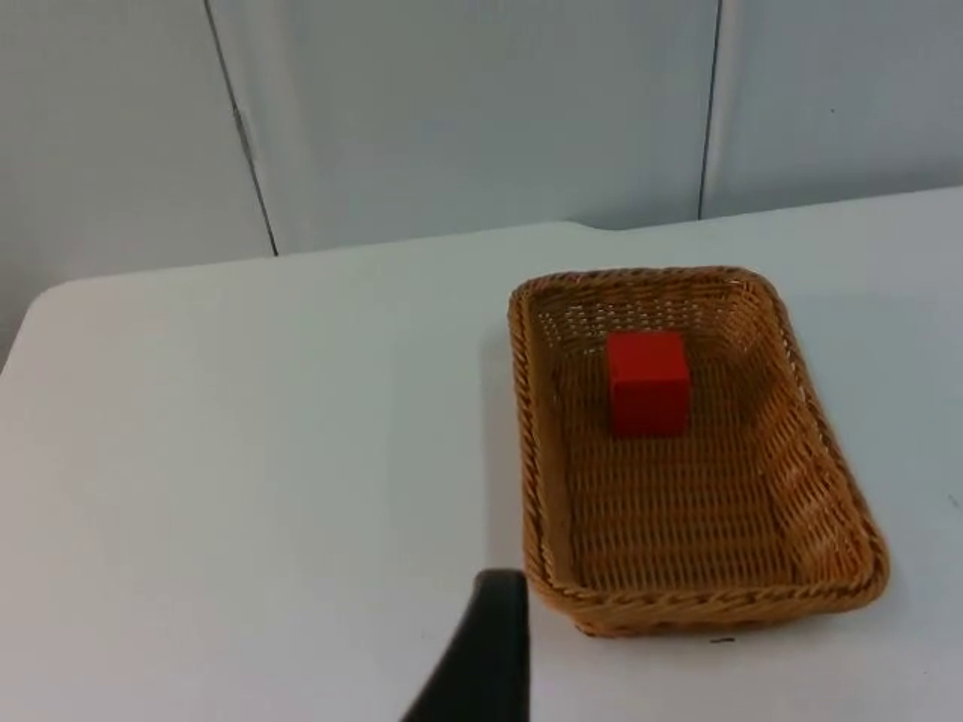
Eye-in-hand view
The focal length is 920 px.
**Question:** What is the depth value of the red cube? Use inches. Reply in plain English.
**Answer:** Depth: 23.4 inches.

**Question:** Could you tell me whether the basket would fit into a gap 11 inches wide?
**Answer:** Yes

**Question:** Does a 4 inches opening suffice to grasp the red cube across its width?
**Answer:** Yes

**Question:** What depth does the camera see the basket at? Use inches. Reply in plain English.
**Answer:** Maybe 22.4 inches.

